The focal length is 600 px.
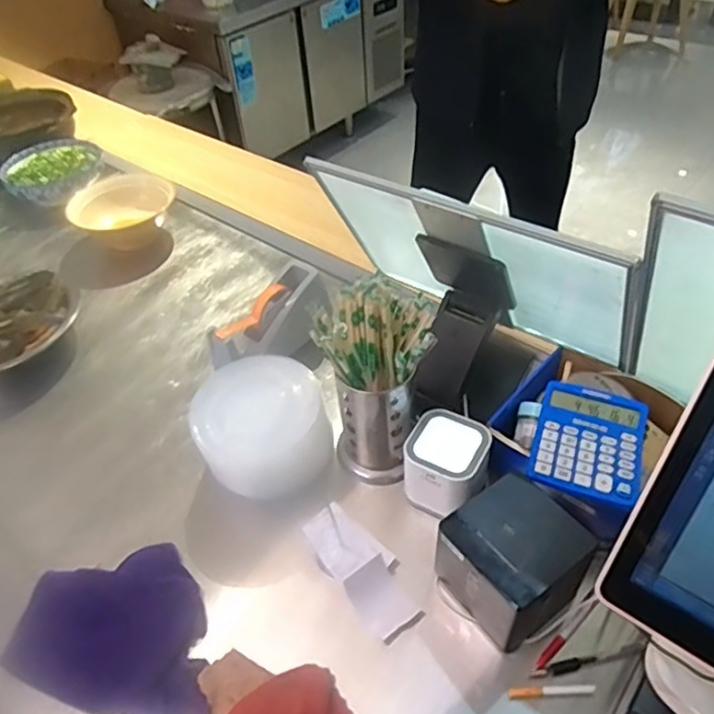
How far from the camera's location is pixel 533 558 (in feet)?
1.986

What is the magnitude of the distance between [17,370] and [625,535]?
931 millimetres

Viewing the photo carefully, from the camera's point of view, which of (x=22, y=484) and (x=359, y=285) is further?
(x=22, y=484)

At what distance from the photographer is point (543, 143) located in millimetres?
1468

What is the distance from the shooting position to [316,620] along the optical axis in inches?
26.62

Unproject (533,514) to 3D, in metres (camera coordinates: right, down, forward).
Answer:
(0.188, 0.168, 0.645)

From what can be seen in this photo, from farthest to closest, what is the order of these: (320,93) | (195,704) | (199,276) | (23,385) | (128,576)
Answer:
(320,93) > (199,276) > (23,385) > (128,576) > (195,704)

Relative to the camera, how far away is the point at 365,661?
0.644 metres

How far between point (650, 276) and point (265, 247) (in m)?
0.764

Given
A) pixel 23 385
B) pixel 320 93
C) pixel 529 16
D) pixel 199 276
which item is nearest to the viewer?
pixel 23 385

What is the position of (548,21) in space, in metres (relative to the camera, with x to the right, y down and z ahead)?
(0.396, -0.693, 1.249)

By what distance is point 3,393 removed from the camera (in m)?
1.002

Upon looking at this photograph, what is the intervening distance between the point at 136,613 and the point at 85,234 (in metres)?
0.796

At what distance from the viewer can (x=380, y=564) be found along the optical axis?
67.8 cm

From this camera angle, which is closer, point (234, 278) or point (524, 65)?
point (234, 278)

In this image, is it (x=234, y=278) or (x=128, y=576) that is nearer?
(x=128, y=576)

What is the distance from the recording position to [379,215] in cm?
87.3

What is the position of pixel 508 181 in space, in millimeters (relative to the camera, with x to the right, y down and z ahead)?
(396, -458, 1581)

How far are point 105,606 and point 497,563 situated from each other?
1.431 feet

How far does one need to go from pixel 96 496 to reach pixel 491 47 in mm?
1153

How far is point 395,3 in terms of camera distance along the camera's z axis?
2550 millimetres

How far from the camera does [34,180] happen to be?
1264 millimetres

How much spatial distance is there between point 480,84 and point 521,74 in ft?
0.304
